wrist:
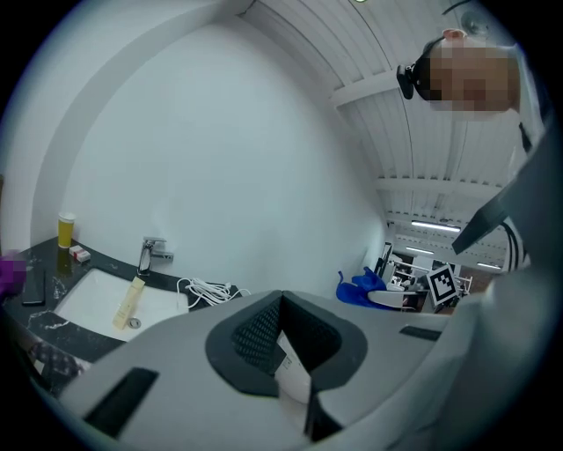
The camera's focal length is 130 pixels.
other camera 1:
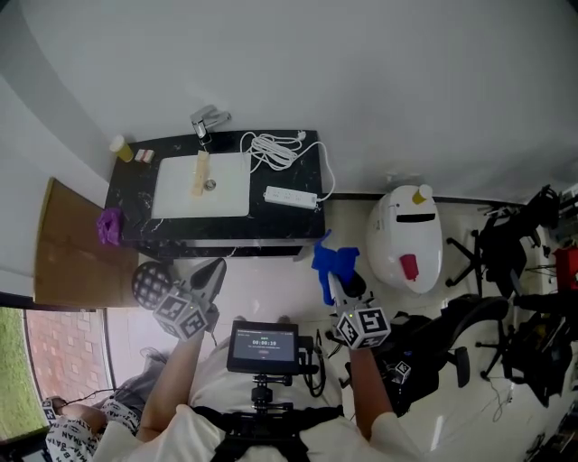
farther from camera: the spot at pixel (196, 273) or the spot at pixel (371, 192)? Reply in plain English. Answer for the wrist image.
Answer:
The spot at pixel (371, 192) is the more distant one.
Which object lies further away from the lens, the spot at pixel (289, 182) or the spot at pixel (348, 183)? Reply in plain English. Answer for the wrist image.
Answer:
The spot at pixel (348, 183), it's more distant.
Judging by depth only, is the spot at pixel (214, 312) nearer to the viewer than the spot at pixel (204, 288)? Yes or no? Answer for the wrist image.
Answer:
yes
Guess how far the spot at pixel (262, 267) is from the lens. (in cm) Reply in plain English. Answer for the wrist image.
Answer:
Looks like 119cm.
